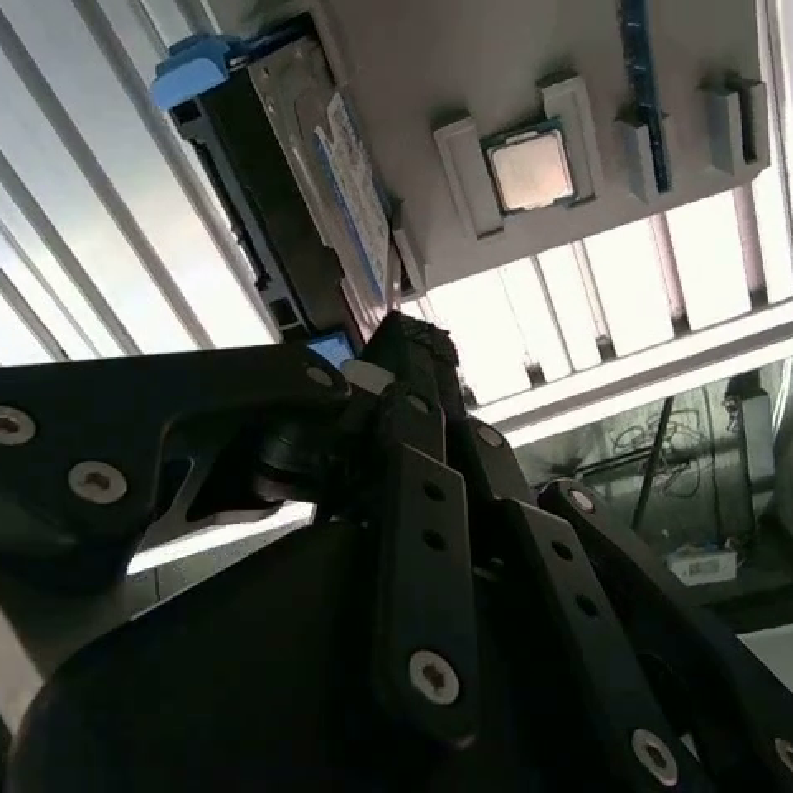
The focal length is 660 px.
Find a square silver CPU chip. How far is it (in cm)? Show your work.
Pixel: (531, 172)
Opposite edges: (522, 134), (540, 206)
Size in the image = √((540 − 522)² + (206 − 134)²) = 74 px
Physical size ≈ 3.3 cm
Depth = focal length × physical size ÷ size in the image = 660 × 3.3 ÷ 74 = 29.4 cm
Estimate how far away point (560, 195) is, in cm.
29.2
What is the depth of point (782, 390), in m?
1.327
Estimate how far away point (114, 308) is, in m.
0.351
